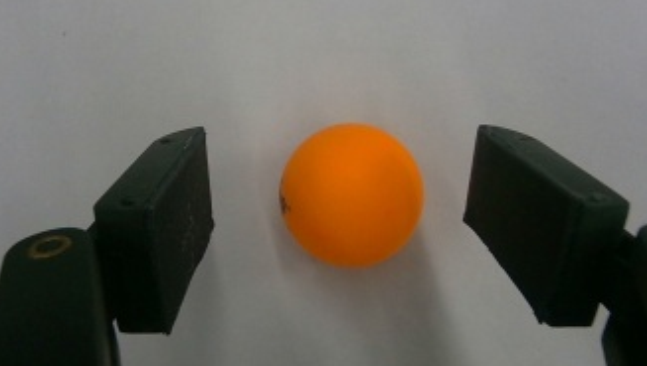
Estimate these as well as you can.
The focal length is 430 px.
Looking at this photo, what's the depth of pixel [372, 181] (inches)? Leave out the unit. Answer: 4.4
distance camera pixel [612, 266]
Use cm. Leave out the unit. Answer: 7.4
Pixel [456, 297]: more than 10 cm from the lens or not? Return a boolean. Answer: true
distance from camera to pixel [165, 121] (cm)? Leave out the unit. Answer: 14.7
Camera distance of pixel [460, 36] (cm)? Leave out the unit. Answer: 15.3
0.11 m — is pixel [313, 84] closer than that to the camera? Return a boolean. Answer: false
